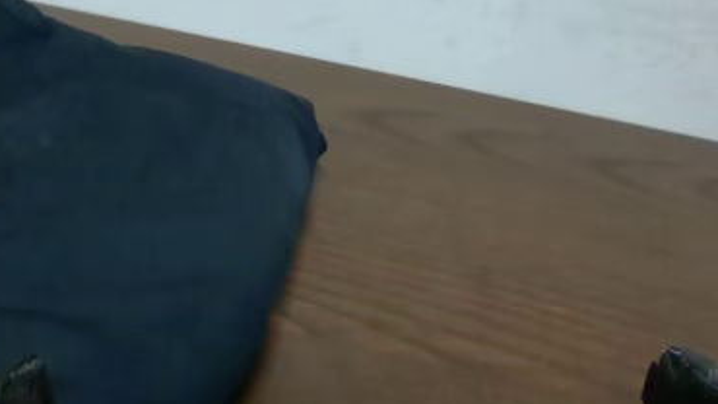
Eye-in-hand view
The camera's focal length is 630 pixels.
**How far is the fingertip position from the folded garment near <18, 216>? Use centimeters. Roughly is fine. Spell it out.**
twenty-one centimetres

